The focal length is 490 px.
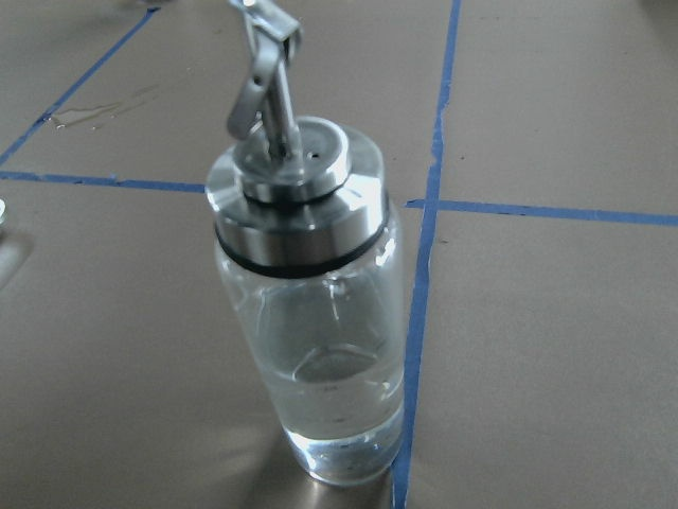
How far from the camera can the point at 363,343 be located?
0.511ft

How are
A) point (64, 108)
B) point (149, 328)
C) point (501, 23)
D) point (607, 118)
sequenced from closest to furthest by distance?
point (149, 328) → point (607, 118) → point (64, 108) → point (501, 23)

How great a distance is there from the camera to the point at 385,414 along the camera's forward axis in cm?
19.9

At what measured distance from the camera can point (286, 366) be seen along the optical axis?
163 mm

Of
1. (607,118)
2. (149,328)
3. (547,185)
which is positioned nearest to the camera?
(149,328)

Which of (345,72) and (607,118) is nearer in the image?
(607,118)

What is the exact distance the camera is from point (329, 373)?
0.533 feet

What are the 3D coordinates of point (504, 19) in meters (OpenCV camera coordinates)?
(0.190, -0.269, 0.565)

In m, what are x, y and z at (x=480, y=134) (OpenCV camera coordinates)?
(0.120, -0.102, 0.421)

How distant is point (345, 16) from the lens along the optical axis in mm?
608

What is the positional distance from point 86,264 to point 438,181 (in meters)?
0.269

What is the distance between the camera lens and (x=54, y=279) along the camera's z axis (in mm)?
346

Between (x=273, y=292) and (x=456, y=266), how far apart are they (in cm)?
21.0

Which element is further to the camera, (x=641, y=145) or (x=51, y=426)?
(x=641, y=145)

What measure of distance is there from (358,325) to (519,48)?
0.477m

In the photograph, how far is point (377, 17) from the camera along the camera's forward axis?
1.962 ft

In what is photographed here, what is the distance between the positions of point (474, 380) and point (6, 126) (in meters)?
0.511

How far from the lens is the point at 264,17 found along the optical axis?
10.7 centimetres

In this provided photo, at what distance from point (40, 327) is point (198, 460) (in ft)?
0.493

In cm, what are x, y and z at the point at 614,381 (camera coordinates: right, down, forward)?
(14.8, 6.9, 26.3)

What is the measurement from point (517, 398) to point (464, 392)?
2.7 cm

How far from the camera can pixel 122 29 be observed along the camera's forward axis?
63.8 cm

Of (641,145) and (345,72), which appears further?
(345,72)
